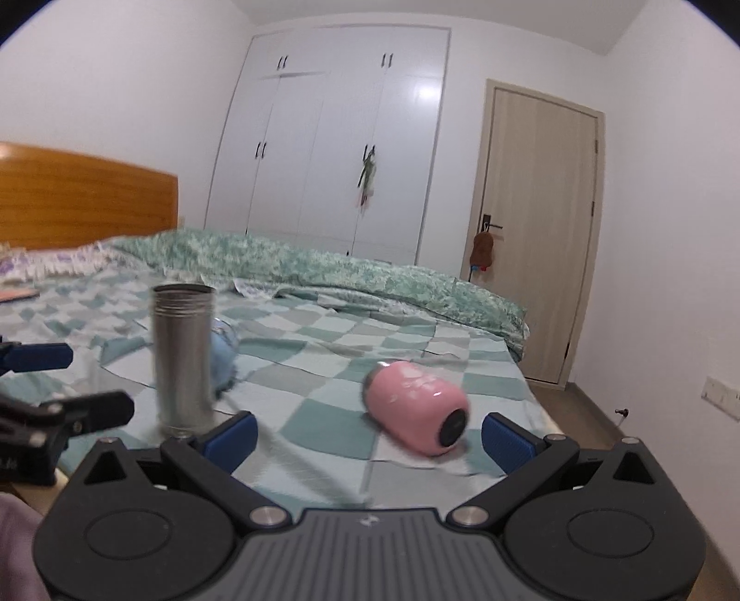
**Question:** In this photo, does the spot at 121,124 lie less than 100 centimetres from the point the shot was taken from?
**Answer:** no

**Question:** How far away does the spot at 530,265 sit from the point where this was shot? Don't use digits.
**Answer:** one hundred ninety-seven centimetres

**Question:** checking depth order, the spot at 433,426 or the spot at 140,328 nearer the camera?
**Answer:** the spot at 433,426

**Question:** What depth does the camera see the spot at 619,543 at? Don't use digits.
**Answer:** four centimetres

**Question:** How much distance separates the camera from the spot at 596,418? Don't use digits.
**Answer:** one hundred fifty-eight centimetres

